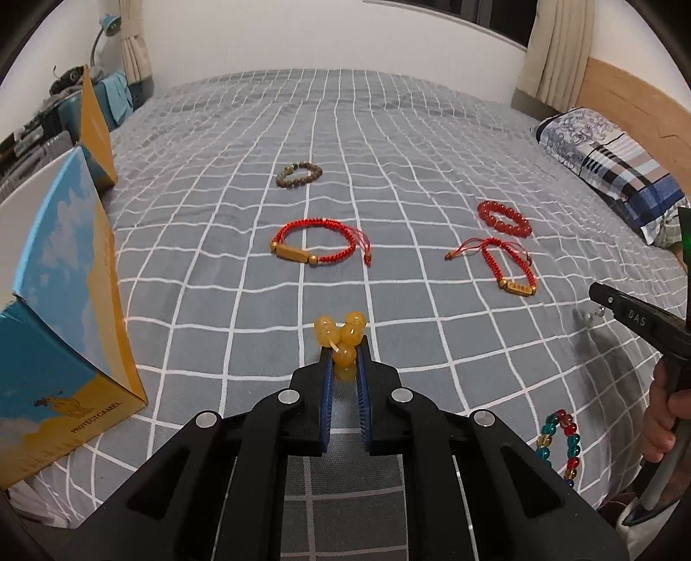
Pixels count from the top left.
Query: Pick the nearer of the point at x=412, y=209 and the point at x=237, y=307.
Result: point at x=237, y=307
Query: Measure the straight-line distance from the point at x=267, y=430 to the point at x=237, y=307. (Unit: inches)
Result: 5.5
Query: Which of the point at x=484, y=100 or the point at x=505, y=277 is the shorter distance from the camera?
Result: point at x=505, y=277
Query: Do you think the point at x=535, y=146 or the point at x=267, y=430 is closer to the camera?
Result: point at x=267, y=430
